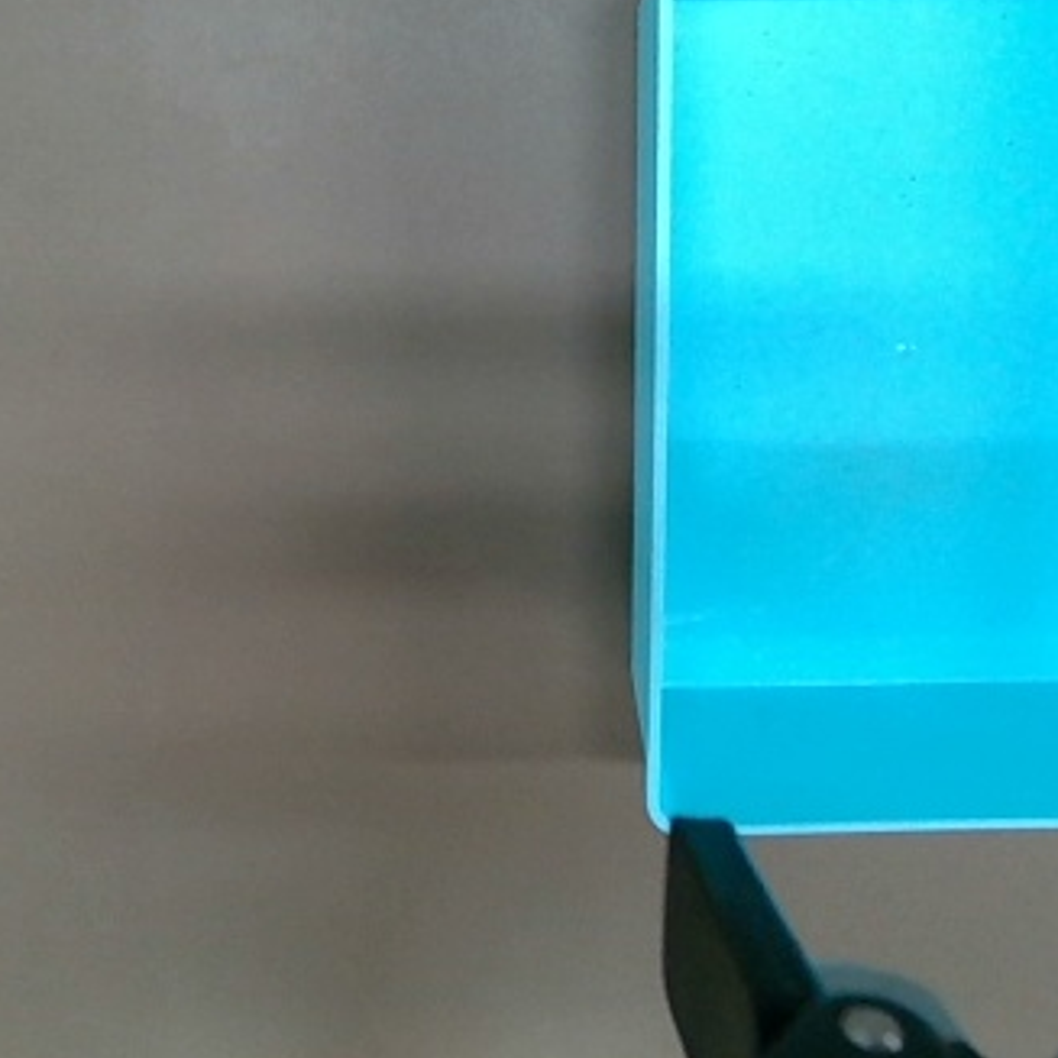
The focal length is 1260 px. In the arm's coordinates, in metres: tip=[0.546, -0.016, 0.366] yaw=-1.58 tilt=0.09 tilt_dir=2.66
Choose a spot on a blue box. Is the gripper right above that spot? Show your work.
Blue box: at (969, 755)
Where the gripper would land: (395, 361)
Error right in the image ~ 0.228 m
Error up in the image ~ -0.150 m
Image right, in the arm's axes = (cos(yaw), sin(yaw)) = (cos(-1.58), sin(-1.58)) = (-0.009, -1.000)
Image up, in the arm's axes = (-sin(yaw), cos(yaw)) = (1.000, -0.009)
Move = error right * image right + error up * image up = 0.228 * (-0.009, -1.000) + (-0.150) * (1.000, -0.009) = (-0.152, -0.227) m
New position = tip + move = (0.546, -0.016) + (-0.152, -0.227) = (0.394, -0.243) m
Distance to move = sqrt((-0.152)**2 + (-0.227)**2) = 0.273 m
Lined up (within 0.02 m)? 0.273 >= 0.02, so no
